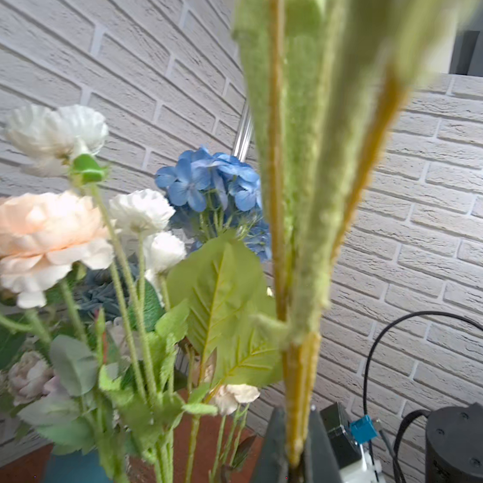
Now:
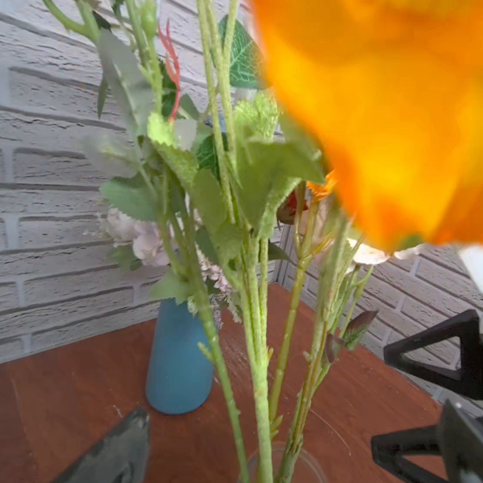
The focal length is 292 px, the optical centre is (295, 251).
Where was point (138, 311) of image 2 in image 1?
[7, 448]
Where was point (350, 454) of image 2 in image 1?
out of view
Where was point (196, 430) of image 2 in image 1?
out of view
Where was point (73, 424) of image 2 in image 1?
out of view
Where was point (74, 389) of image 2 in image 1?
out of view
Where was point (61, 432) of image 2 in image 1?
out of view
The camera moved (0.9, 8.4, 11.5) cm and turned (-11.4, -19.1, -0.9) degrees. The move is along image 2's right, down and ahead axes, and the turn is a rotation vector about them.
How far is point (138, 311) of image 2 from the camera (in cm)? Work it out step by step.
Match in image 1: (7, 448)
Lens distortion: small, but non-square pixels can throw off triangulation
Depth ≈ 61.5 cm
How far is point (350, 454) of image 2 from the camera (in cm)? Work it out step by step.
Match in image 1: out of view, so can't triangulate
Depth ≈ 45.9 cm
